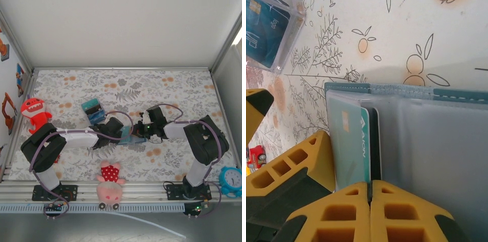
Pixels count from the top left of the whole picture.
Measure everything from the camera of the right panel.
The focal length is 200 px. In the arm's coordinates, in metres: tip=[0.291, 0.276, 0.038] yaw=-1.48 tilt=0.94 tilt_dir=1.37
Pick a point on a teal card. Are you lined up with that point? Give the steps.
Teal card: pixel (350, 144)
Spot straight below the gripper: (392, 182)
Offset right in the image ≈ -0.023 m
Offset up in the image ≈ 0.016 m
Image right, in the arm's axes = (cos(yaw), sin(yaw)) = (cos(-1.48), sin(-1.48)) = (0.091, -0.996)
Image up, in the arm's axes = (-sin(yaw), cos(yaw)) = (0.996, 0.091)
Move = offset right × image right + offset up × image up = -0.023 × (0.091, -0.996) + 0.016 × (0.996, 0.091) = (0.014, 0.024) m
Target = tip + move = (0.291, 0.276) + (0.014, 0.024) = (0.305, 0.300) m
Distance to move = √(0.014² + 0.024²) = 0.028 m
Lined up (within 0.02 m)? 0.028 ≥ 0.02, so no
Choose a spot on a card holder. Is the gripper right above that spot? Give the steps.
Card holder: pixel (461, 165)
Spot straight below the gripper: (392, 182)
Offset right in the image ≈ 0.032 m
Offset up in the image ≈ 0.020 m
Image right, in the arm's axes = (cos(yaw), sin(yaw)) = (cos(-1.48), sin(-1.48)) = (0.091, -0.996)
Image up, in the arm's axes = (-sin(yaw), cos(yaw)) = (0.996, 0.091)
Move = offset right × image right + offset up × image up = 0.032 × (0.091, -0.996) + 0.020 × (0.996, 0.091) = (0.023, -0.030) m
Target = tip + move = (0.291, 0.276) + (0.023, -0.030) = (0.314, 0.246) m
Distance to move = √(0.023² + (-0.030)²) = 0.038 m
Lined up (within 0.02 m)? 0.038 ≥ 0.02, so no
